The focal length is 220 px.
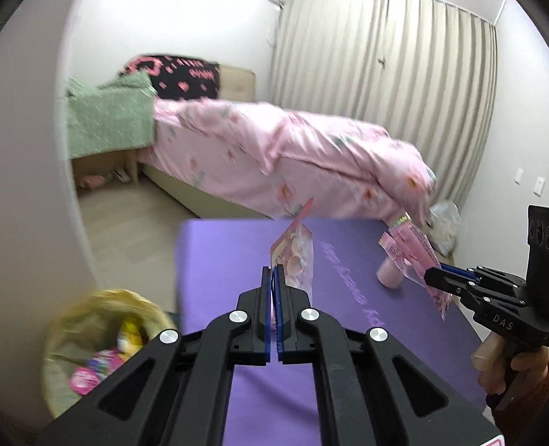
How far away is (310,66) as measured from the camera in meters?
2.197

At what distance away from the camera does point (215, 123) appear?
84.6 centimetres

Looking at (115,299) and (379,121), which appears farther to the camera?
(379,121)

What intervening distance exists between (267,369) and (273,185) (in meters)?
0.701

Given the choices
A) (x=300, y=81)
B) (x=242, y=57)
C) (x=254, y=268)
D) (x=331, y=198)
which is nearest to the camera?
(x=254, y=268)

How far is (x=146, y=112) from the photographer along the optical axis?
123.0 centimetres

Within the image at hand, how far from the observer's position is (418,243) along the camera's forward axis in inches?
6.72

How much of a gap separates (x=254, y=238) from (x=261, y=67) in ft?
9.375

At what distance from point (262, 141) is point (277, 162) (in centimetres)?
10.9

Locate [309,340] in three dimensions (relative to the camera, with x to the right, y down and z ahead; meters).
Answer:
(0.012, 0.042, 0.069)

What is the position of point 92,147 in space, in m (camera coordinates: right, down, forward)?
(-1.246, -0.519, 1.058)

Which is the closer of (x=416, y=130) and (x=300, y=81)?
(x=416, y=130)

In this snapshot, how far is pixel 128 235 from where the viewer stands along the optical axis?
3.532ft

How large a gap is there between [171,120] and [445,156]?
2.461m

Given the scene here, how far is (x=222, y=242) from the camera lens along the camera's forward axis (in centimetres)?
41.3

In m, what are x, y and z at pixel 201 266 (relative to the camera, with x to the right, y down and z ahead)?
(-0.123, 0.074, 0.353)

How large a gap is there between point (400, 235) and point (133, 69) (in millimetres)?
2089

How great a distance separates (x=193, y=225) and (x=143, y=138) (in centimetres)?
128.7

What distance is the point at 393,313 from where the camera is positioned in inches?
12.75

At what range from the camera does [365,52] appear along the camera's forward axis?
5.701 feet

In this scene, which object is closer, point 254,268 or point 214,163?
point 254,268

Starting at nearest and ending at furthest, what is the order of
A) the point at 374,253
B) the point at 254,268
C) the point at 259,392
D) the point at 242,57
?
the point at 259,392 → the point at 254,268 → the point at 374,253 → the point at 242,57

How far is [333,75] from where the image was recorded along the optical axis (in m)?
2.093
